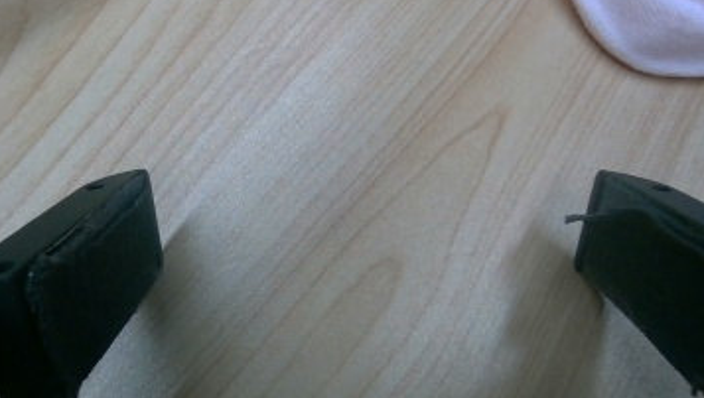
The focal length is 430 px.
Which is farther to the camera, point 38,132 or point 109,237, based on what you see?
point 38,132

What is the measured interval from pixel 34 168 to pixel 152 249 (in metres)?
0.045

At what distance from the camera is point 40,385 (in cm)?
5.6

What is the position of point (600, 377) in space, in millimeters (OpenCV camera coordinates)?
(50, 36, 88)

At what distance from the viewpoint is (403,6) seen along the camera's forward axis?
0.124m

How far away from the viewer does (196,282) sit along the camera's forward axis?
9.2cm

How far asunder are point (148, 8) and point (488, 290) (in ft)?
0.391

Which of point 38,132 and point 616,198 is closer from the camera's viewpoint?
point 616,198

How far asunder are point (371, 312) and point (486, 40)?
82 mm

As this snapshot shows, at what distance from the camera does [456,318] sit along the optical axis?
0.092 metres

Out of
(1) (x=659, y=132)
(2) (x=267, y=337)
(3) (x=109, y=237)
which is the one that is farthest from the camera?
(1) (x=659, y=132)

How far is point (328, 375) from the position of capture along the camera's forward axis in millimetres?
87

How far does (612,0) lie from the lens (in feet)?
0.378

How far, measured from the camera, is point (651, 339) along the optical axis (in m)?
0.071

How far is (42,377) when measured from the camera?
0.182 ft

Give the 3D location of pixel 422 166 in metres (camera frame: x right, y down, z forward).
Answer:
(0.017, -0.008, 0.105)

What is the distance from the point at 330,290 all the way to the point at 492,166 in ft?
0.162

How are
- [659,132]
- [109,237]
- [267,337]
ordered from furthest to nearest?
[659,132] > [267,337] > [109,237]

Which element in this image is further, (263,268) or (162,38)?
(162,38)

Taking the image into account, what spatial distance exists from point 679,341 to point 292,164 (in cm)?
8.0

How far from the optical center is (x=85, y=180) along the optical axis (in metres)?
0.100

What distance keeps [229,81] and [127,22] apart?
3.8 cm

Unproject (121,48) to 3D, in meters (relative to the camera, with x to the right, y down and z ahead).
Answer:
(-0.064, -0.042, 0.115)
